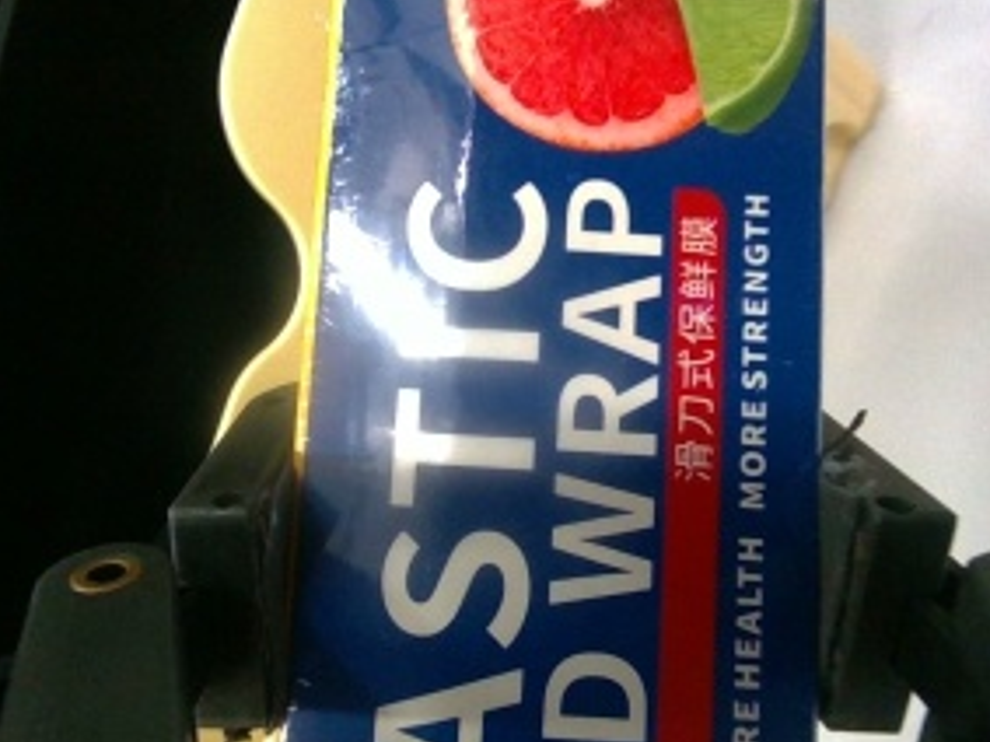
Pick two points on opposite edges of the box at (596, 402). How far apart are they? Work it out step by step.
Real span ~ 5.2 cm
Opposite edges: (306, 400), (816, 405)
Span in pixels = sqrt((816 - 306)**2 + (405 - 400)**2) = 510 px
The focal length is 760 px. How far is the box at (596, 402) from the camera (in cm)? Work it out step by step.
Distance from the camera = focal length * real span / span in pixels = 760 * 5.2 / 510 = 7.7 cm
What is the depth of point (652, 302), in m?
0.078
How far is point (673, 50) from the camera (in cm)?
8.2
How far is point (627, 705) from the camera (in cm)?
7.4
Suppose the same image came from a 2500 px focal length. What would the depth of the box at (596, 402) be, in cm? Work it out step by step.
Distance from the camera = focal length * real span / span in pixels = 2500 * 5.2 / 510 = 25.5 cm
